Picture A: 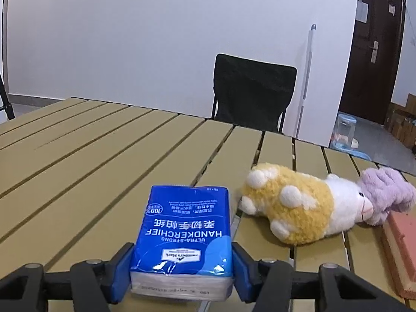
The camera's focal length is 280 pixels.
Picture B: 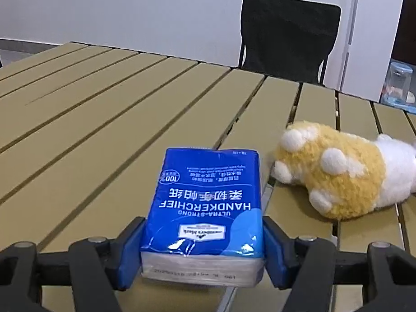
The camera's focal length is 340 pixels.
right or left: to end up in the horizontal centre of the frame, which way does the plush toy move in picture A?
Left.
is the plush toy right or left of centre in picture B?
Right.
